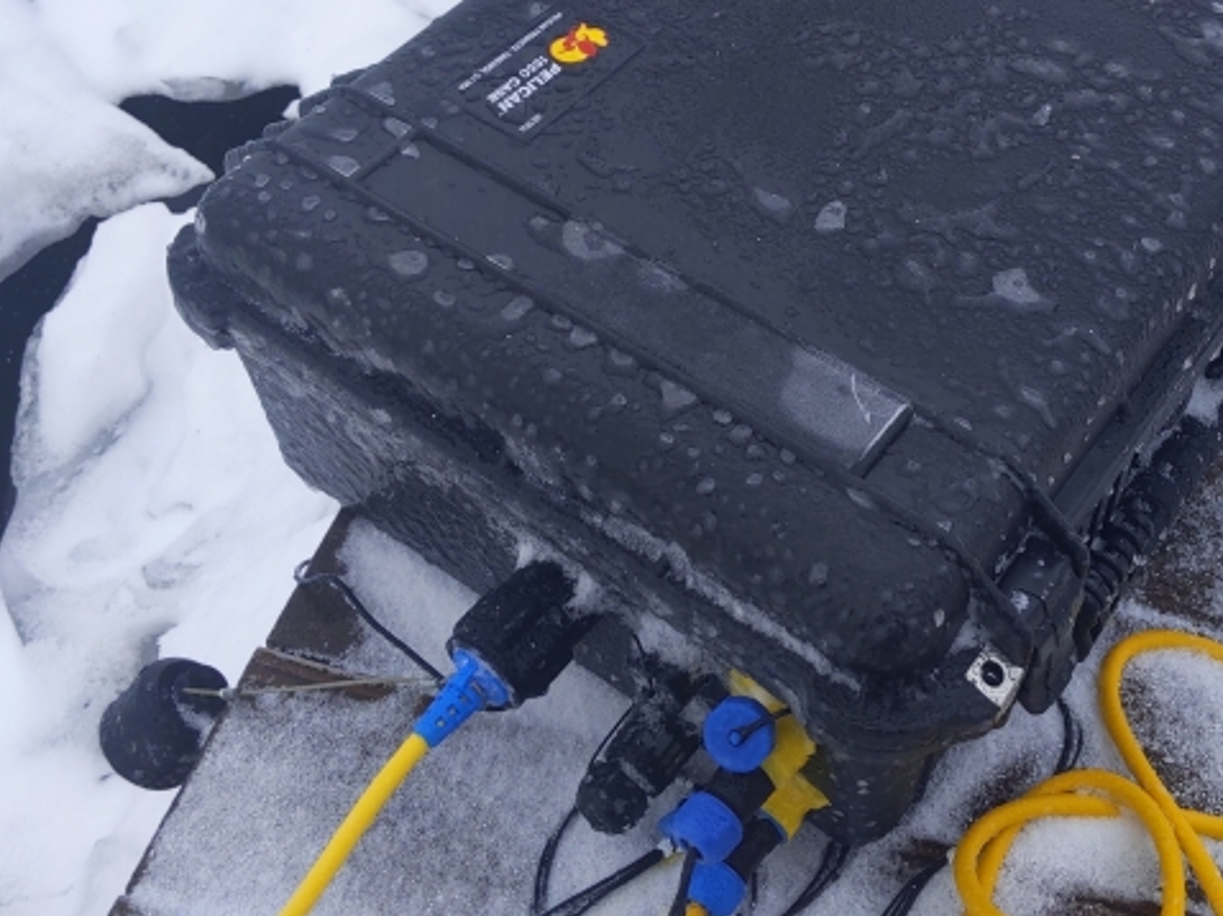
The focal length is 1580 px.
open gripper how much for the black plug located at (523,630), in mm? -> 44 mm.
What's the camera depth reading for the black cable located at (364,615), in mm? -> 780 mm.
